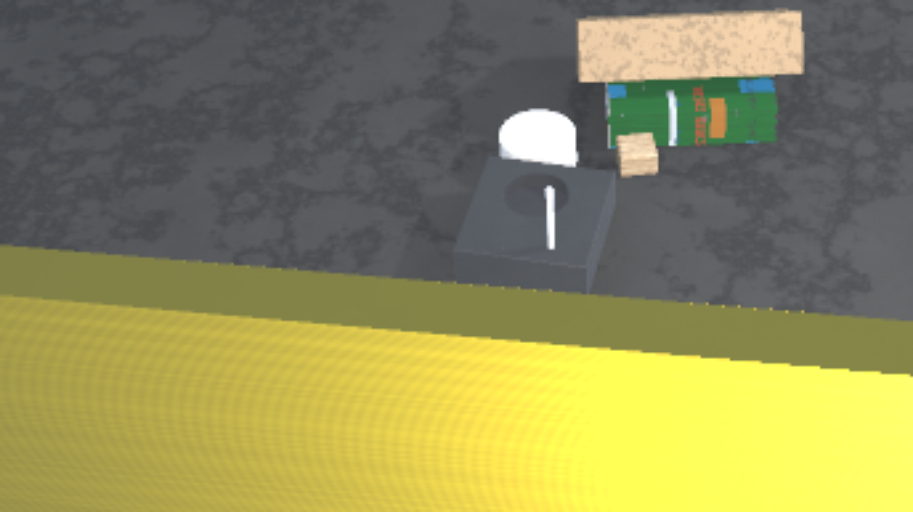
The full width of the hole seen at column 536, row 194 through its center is 4.0 cm.
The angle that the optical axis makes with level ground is 43°.
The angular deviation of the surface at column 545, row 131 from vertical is 90°.
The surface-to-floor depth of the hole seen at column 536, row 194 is 1.0 cm.
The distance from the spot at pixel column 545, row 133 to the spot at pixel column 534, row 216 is 7.3 cm.
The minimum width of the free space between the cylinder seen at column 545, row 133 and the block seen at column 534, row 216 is 0.8 cm.
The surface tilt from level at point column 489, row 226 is 0°.
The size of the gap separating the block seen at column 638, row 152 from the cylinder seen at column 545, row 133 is 2.5 cm.
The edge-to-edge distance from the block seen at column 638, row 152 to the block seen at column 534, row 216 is 2.6 cm.
